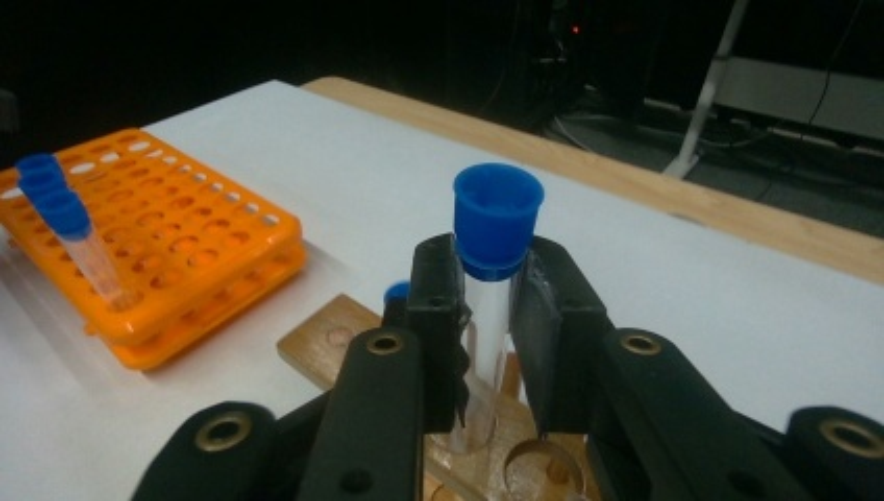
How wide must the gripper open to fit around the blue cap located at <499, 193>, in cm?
1.3 cm
